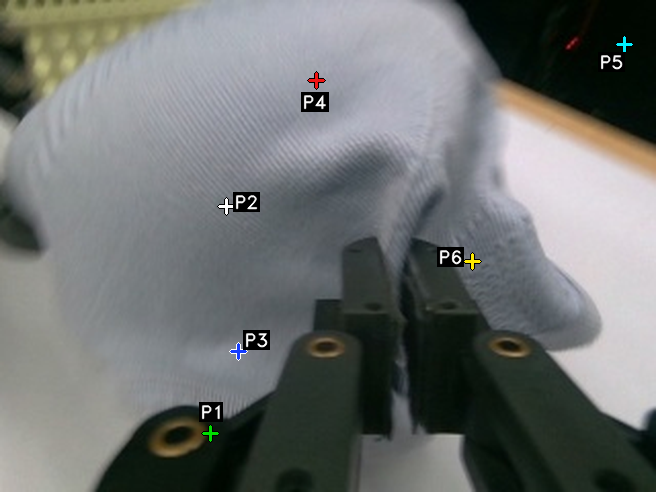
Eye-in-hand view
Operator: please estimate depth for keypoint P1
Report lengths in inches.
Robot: It's 2 inches away.
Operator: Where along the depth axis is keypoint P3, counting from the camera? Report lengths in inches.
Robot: The camera is 5 inches from keypoint P3.
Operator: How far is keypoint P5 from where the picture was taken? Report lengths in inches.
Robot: Estimated at 61 inches.
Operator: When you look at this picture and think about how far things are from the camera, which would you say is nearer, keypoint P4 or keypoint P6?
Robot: It's keypoint P4.
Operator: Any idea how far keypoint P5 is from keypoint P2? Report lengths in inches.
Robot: 77 inches
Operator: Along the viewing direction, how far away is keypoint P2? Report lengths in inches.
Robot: Depth: 4 inches.
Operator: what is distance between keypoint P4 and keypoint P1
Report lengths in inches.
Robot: About 3 inches apart.
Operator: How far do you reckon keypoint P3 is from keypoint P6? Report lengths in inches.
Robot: I'd say 3 inches.
